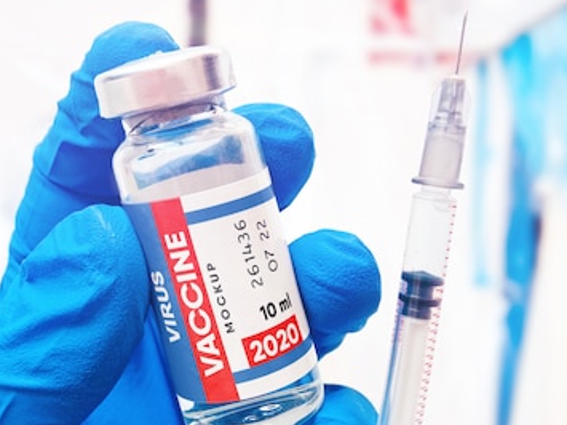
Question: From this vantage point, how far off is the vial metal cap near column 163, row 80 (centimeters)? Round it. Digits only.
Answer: 12

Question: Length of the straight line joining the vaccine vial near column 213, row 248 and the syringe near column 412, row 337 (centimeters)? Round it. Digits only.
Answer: 4

